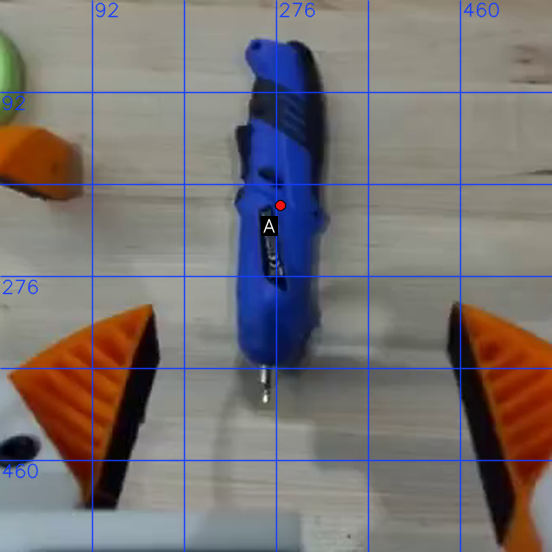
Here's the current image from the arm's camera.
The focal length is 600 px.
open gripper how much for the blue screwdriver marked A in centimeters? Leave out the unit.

5.3

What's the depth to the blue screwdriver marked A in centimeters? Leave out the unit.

36.4

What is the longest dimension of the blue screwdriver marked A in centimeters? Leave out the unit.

20.0

